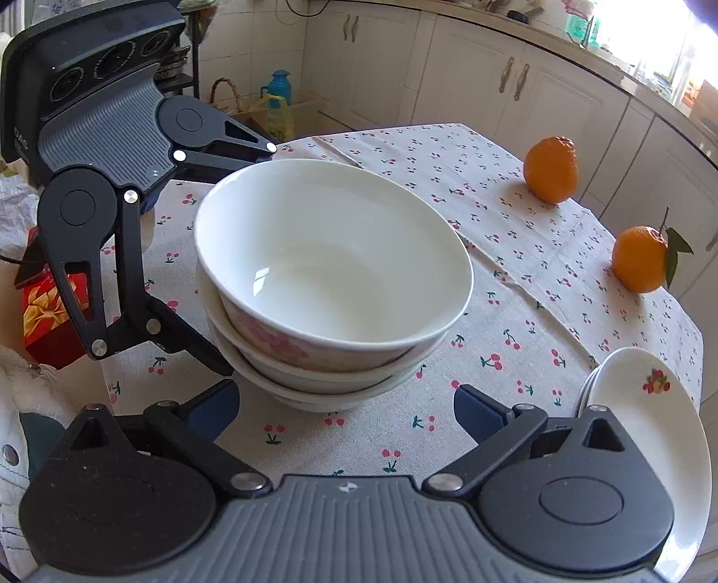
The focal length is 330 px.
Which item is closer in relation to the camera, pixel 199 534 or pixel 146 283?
pixel 199 534

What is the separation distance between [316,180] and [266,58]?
5.985 ft

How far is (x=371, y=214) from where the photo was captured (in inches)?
6.71

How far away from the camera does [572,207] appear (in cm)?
39.7

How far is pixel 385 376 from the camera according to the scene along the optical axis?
11.5 cm

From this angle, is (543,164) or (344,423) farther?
(543,164)

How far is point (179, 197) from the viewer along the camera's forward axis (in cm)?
27.5

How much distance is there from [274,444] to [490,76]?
1.233 metres

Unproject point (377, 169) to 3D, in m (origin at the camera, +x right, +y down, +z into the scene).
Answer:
(0.033, -0.153, 0.348)

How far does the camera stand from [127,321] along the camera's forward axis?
12.5 centimetres

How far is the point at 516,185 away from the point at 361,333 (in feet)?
1.229

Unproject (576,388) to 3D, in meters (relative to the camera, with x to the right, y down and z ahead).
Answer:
(0.175, 0.061, 0.207)

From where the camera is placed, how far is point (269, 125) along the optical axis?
119.7 cm

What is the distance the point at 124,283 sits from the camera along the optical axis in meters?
0.124

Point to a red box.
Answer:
(45, 310)

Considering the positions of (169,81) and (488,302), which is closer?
(488,302)

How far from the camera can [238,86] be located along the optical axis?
143.6 centimetres

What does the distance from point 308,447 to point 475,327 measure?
14.4 centimetres
